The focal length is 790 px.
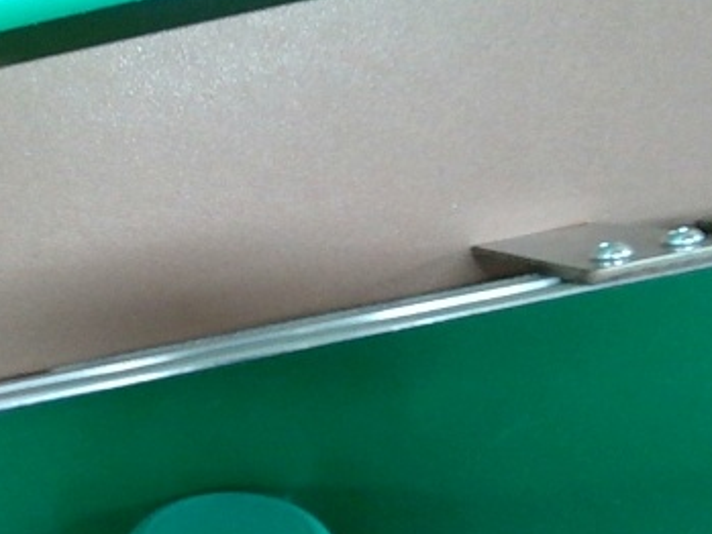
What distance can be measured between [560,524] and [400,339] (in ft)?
0.171

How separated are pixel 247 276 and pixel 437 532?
0.297 feet

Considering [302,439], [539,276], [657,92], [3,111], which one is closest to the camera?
[302,439]

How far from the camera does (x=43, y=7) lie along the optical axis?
17.9cm

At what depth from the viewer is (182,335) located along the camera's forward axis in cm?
21.6

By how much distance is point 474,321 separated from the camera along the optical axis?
15.4cm

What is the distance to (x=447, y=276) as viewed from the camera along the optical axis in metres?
0.225

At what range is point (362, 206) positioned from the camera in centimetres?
21.9

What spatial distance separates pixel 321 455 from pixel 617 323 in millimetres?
63

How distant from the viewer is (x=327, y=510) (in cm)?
15.5

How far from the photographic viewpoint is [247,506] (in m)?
0.145

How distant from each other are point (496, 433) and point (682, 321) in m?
0.042

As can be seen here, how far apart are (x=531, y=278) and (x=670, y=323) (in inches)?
1.10

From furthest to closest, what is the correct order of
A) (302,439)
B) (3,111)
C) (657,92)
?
1. (657,92)
2. (3,111)
3. (302,439)

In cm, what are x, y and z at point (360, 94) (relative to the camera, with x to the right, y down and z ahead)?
(0.1, -4.5, 21.6)

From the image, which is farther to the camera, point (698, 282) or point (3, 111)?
point (3, 111)

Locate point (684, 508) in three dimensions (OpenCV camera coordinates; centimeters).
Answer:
(6.7, 5.0, 16.6)

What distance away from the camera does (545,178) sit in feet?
0.742

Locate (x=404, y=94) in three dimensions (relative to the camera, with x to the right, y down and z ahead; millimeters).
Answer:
(12, -45, 218)

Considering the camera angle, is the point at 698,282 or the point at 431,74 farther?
the point at 431,74

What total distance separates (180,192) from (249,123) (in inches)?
1.02

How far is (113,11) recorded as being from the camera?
20.4 cm
